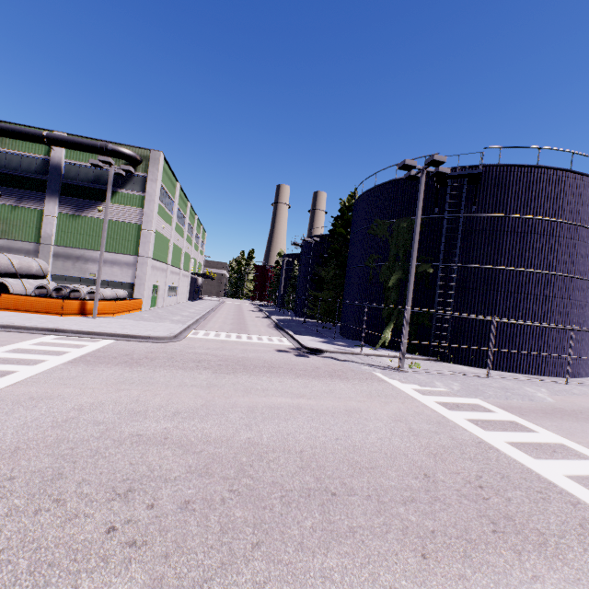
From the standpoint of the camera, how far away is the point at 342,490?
4926 millimetres

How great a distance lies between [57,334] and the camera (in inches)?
551

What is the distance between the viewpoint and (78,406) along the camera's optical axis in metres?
6.89

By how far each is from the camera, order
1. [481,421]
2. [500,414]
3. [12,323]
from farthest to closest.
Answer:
[12,323], [500,414], [481,421]

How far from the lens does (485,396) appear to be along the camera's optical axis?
11.7 m

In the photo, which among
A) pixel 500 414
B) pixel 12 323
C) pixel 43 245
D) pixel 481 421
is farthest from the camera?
pixel 43 245

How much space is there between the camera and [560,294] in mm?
17375

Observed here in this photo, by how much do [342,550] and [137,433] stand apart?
14.6 feet

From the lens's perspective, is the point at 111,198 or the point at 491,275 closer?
the point at 491,275

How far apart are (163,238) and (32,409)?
28613 mm

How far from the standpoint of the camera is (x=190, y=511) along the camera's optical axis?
4090 millimetres

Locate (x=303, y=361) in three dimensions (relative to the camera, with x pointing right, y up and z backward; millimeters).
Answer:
(431, -3292, -14531)

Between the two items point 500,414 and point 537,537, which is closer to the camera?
point 537,537

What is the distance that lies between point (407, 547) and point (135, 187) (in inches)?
1248

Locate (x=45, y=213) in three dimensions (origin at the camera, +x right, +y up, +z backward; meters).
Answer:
(-21.89, 7.08, -25.89)

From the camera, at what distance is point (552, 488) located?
571 centimetres

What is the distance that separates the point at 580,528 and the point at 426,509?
95.2 inches

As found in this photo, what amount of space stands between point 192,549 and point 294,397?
583cm

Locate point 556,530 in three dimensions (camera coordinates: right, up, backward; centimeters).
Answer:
(404, -364, -454)

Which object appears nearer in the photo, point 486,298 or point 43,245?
point 486,298

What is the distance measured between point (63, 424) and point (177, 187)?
34.6 m

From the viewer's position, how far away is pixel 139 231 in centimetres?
2755

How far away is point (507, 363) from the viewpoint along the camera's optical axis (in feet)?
56.6
